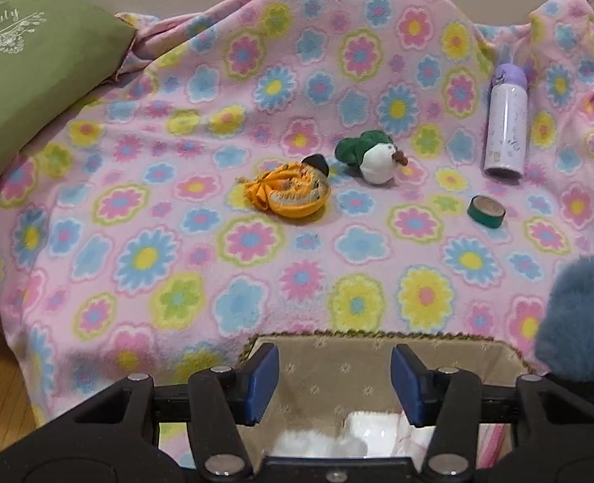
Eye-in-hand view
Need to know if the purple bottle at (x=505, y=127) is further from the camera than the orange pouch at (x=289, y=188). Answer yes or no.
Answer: Yes.
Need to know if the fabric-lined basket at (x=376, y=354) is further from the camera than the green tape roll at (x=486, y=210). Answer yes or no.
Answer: No.
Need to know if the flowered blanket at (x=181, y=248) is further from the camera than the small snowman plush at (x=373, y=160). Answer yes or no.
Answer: No.
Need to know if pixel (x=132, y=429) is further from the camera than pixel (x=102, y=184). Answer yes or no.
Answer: No.
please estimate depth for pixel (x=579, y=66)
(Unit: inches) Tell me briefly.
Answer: Maybe 17.0in.
